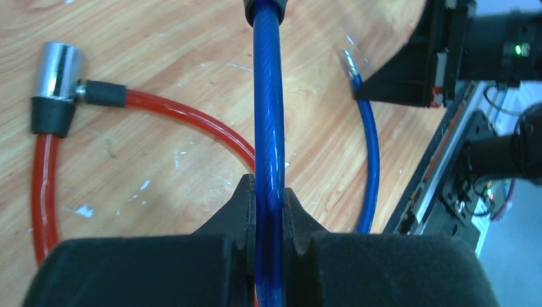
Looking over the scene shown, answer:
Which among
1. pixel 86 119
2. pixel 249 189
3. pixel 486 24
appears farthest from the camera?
pixel 486 24

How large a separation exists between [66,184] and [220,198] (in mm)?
109

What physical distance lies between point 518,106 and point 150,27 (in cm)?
65.8

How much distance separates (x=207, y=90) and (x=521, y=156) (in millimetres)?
380

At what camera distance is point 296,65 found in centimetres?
30.1

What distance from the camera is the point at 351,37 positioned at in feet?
1.150

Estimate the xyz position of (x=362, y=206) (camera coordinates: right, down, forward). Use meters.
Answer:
(0.100, 0.058, 0.304)

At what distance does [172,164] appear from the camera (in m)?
0.223

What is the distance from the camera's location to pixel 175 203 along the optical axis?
0.716 ft

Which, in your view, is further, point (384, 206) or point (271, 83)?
point (384, 206)

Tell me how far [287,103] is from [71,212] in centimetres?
20.2

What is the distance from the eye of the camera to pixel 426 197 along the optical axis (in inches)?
14.21

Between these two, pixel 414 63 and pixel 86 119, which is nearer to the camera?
pixel 86 119

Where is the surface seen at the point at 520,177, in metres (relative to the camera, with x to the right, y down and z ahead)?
(0.319, 0.030, 0.347)

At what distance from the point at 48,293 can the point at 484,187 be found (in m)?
0.514

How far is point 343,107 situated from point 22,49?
0.935 ft

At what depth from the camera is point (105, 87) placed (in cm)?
19.5

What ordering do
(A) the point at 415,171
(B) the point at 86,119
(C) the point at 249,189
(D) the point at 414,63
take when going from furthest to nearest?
(A) the point at 415,171 > (D) the point at 414,63 > (B) the point at 86,119 > (C) the point at 249,189

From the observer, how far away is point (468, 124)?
0.431 m

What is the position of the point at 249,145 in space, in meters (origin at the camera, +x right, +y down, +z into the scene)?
(-0.019, -0.007, 0.250)

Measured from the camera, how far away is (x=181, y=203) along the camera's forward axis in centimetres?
22.0

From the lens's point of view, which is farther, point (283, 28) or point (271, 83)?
point (283, 28)

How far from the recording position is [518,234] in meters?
0.442
